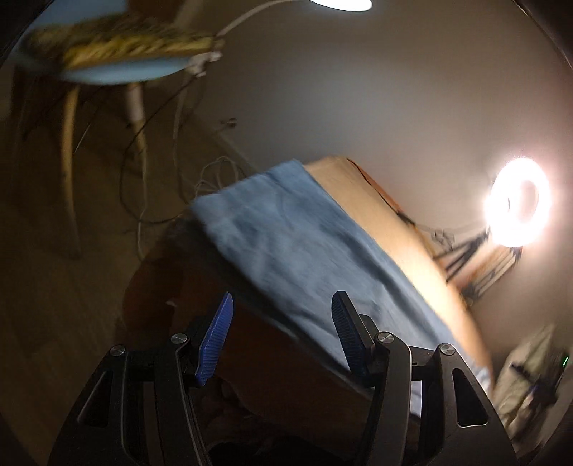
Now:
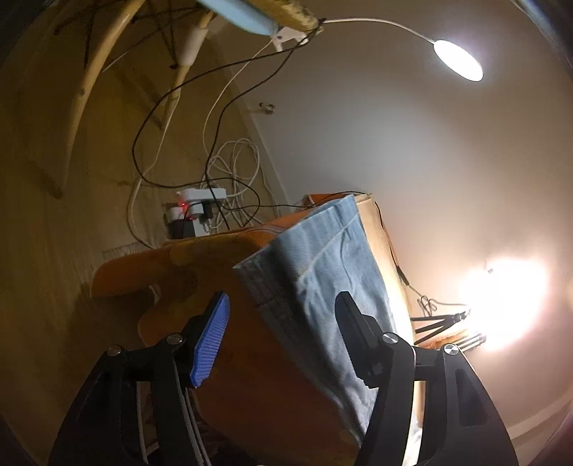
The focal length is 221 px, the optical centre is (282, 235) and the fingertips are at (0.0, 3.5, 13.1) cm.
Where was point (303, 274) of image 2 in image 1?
[213, 225]
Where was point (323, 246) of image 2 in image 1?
[244, 203]
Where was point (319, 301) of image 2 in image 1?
[238, 241]
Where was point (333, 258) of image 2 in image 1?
[261, 211]
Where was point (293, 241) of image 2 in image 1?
[203, 206]
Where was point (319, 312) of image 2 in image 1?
[240, 251]
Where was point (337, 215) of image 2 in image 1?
[271, 179]
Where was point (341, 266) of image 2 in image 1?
[278, 217]
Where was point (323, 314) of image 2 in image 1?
[246, 253]
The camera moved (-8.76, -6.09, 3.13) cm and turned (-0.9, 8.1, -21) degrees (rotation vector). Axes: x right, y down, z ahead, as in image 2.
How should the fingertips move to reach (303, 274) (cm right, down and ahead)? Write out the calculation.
In image 1: (213, 225)
Lens distortion: small
Without the rotation = (213, 225) rotated by (0.9, -8.1, 21) degrees = (187, 190)
Parallax in x = 187 − 303 = -116 px
Pixels from centre = 187 − 282 = -95 px
Depth = (focal length × move right − pixels from centre × move ahead) ÷ parallax = (221 × (-8.76) − (-95) × 3.13) ÷ (-116) = (-1935.96 − (-297.35)) ÷ (-116) = -1638.61 ÷ (-116) = 14.1 cm
Right of the camera = (x − centre x) × depth ÷ focal length = (303 − 282) × 14.1 ÷ 221 = 1.3 cm
Down from the camera = (y − centre y) × depth ÷ focal length = (274 − 235) × 14.1 ÷ 221 = 2.5 cm
Offset = (right, down, depth) − fingertips = (1.3, 2.5, 14.1) − (0.0, 3.5, 13.1) = (1.3, -1.0, 1.0) cm
Between the fingers? maybe
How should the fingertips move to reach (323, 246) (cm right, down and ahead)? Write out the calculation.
In image 1: (244, 203)
Lens distortion: small
Without the rotation = (244, 203) rotated by (0.9, -8.1, 21) degrees = (227, 181)
Parallax in x = 227 − 323 = -96 px
Pixels from centre = 227 − 282 = -55 px
Depth = (focal length × move right − pixels from centre × move ahead) ÷ parallax = (221 × (-8.76) − (-55) × 3.13) ÷ (-96) = (-1935.96 − (-172.15)) ÷ (-96) = -1763.81 ÷ (-96) = 18.4 cm
Right of the camera = (x − centre x) × depth ÷ focal length = (323 − 282) × 18.4 ÷ 221 = 3.4 cm
Down from the camera = (y − centre y) × depth ÷ focal length = (246 − 235) × 18.4 ÷ 221 = 0.9 cm
Offset = (right, down, depth) − fingertips = (3.4, 0.9, 18.4) − (0.0, 3.5, 13.1) = (3.4, -2.6, 5.3) cm
Between the fingers? no
